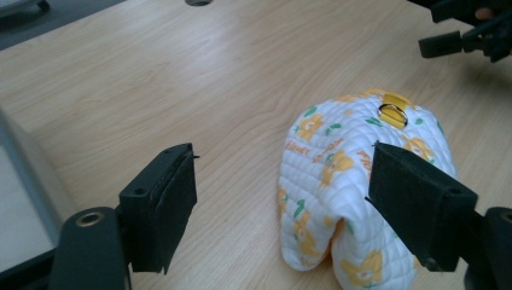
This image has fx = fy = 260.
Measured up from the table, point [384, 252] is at 0.06 m.
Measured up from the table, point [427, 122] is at 0.06 m.
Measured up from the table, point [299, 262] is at 0.02 m.
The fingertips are 0.13 m off the table.
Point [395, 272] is 0.05 m above the table.
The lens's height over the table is 0.23 m.
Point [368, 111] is 0.06 m above the table.
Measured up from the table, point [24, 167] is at 0.08 m.
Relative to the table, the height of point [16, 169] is 0.08 m.
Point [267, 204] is 0.00 m above the table.
